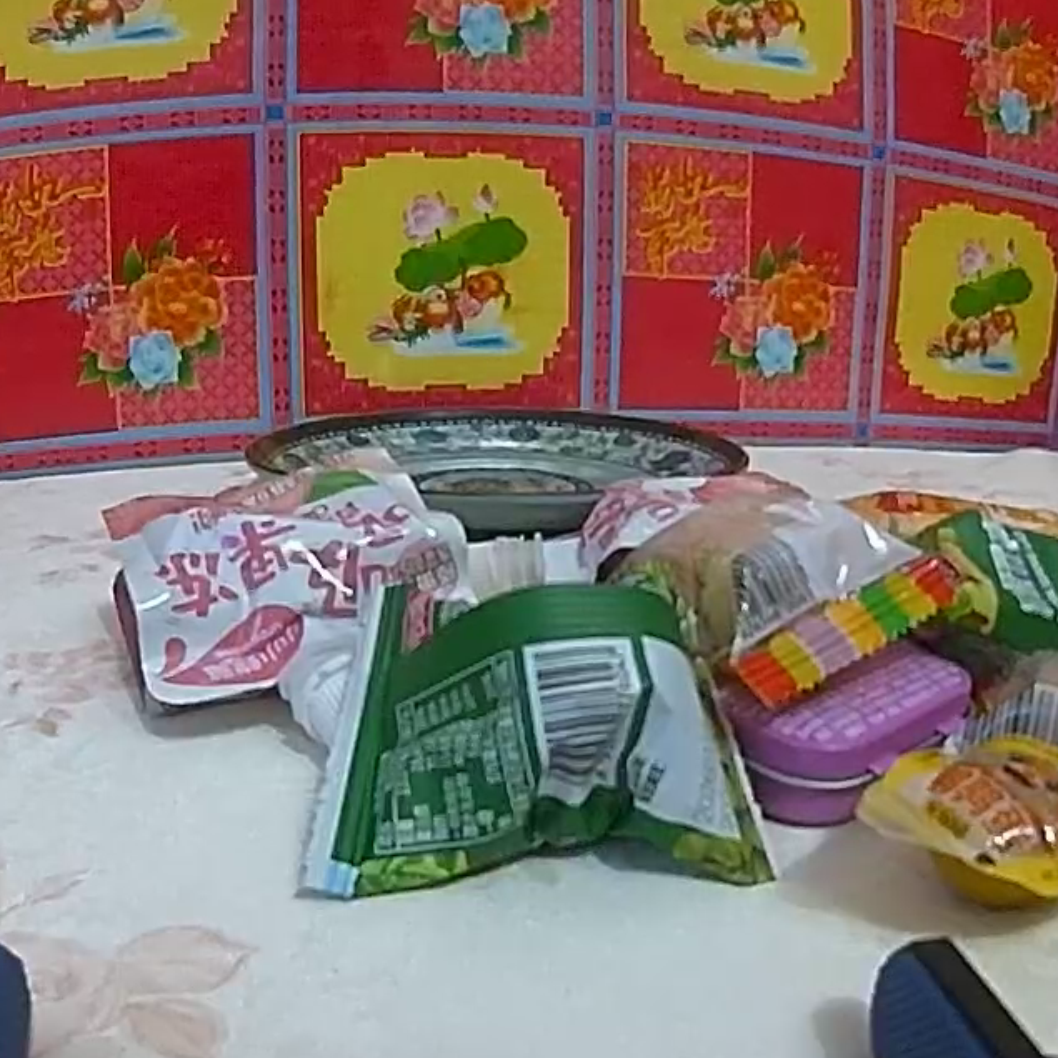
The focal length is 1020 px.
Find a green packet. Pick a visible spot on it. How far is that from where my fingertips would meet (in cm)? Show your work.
Where the fingertips would meet: at (442, 920), depth ~ 13.1 cm
Green packet: at (555, 718), depth ~ 13.8 cm
Ahead = object depth - fingertip depth = 13.8 - 13.1 = 0.7 cm
Right of the fingertips ~ 1.5 cm
Down from the fingertips ~ -2.6 cm
Straight-line distance = sqrt(ahead**2 + right**2 + down**2) = sqrt(0.7**2 + 1.5**2 + (-2.6)**2) = 3.1 cm
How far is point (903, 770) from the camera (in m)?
0.14
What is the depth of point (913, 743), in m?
0.16
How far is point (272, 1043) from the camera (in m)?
0.12
